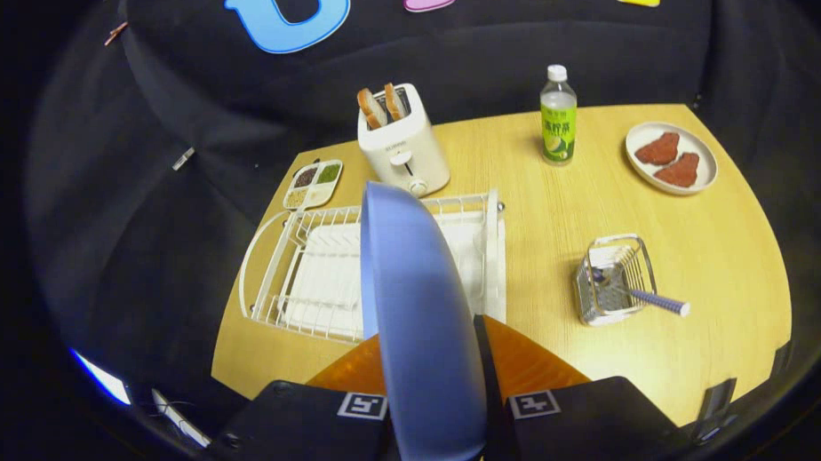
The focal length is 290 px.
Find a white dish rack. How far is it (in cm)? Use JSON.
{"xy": [307, 298], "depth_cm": 44.8}
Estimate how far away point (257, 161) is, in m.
0.858
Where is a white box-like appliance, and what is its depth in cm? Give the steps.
Location: (402, 152)
Edges: (367, 158), (432, 131)
Span in pixels = √((432 − 367)² + (158 − 131)²) = 70 px
Physical span ≈ 12.0 cm
Depth = focal length × physical span / span in pixels = 290 × 12.0 / 70 = 49.7 cm
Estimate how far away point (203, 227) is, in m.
0.711
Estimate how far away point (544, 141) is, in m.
0.514
